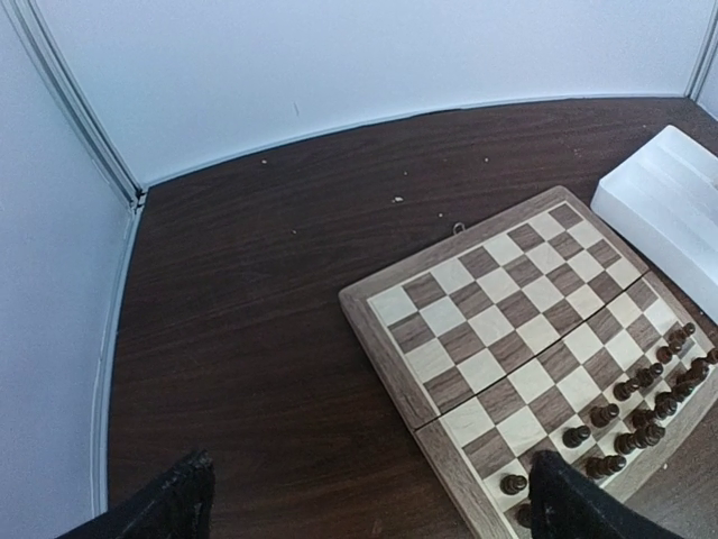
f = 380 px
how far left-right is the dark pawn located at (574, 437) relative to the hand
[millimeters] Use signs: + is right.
151
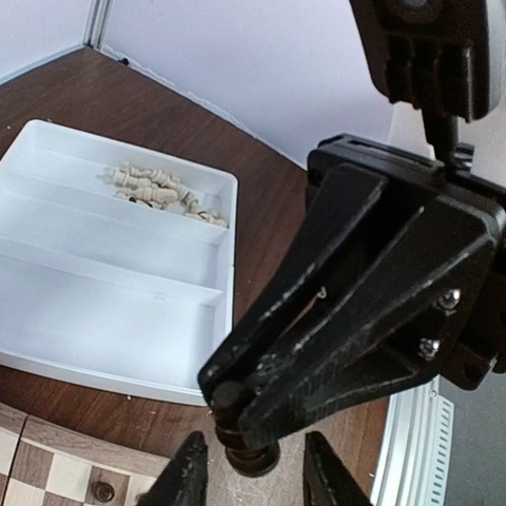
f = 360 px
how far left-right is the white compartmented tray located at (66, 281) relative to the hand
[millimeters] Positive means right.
-181
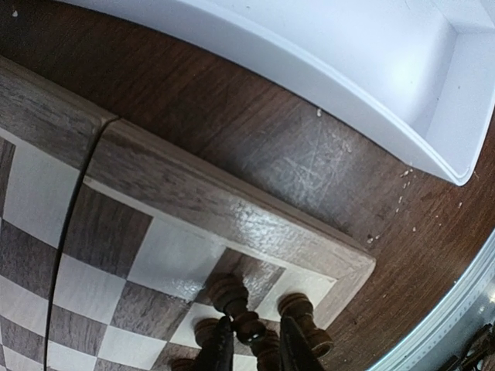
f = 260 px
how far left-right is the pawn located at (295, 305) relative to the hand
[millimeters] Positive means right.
17
